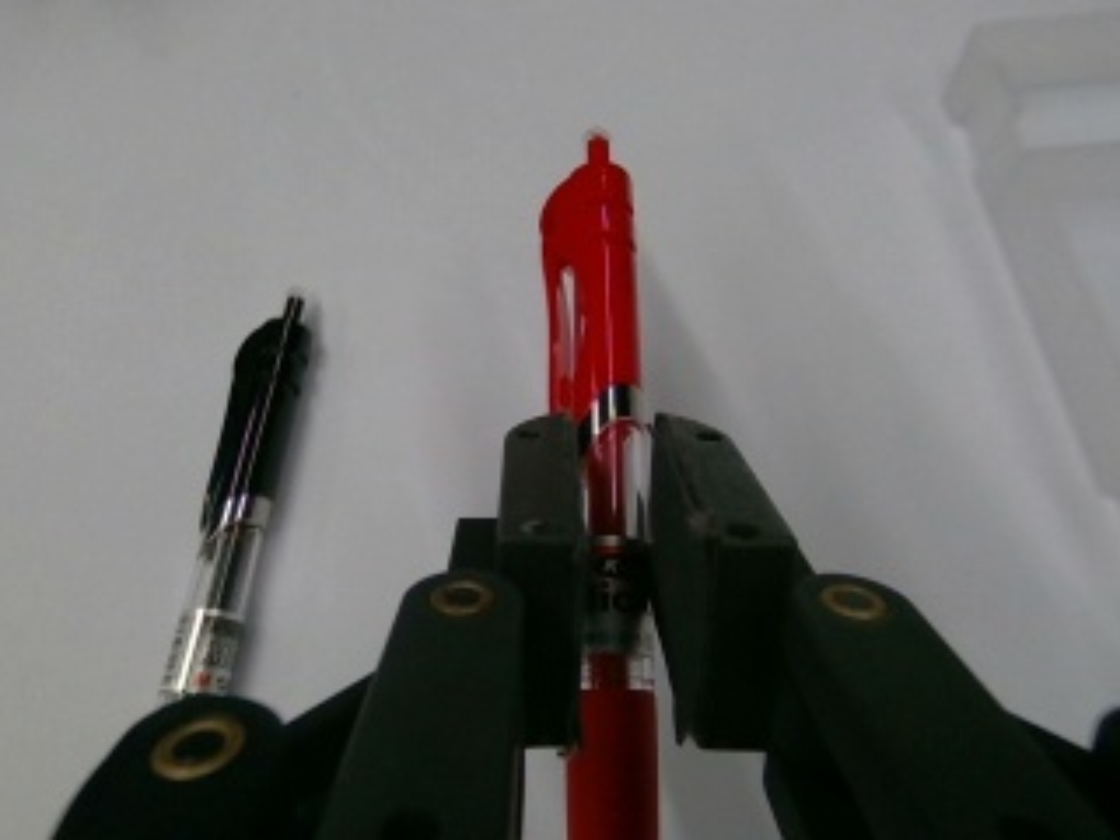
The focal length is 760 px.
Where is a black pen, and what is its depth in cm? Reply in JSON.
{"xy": [239, 474], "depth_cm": 15.9}
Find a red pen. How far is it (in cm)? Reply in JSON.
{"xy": [593, 278], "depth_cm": 10.5}
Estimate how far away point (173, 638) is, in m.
0.154
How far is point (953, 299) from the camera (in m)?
0.175
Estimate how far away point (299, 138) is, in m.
0.215
